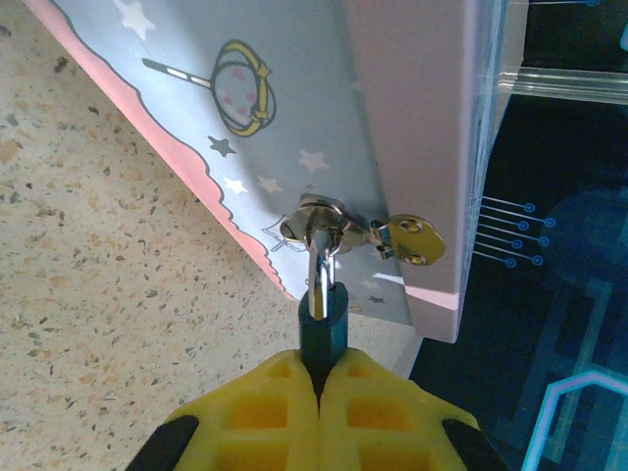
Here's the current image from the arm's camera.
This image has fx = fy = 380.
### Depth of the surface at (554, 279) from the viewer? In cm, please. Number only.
65.3

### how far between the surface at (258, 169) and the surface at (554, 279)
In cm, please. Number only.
71.6

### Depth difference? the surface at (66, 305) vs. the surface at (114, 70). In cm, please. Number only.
3.6

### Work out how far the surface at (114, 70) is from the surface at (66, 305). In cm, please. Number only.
7.3

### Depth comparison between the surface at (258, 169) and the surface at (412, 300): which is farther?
surface at (412, 300)

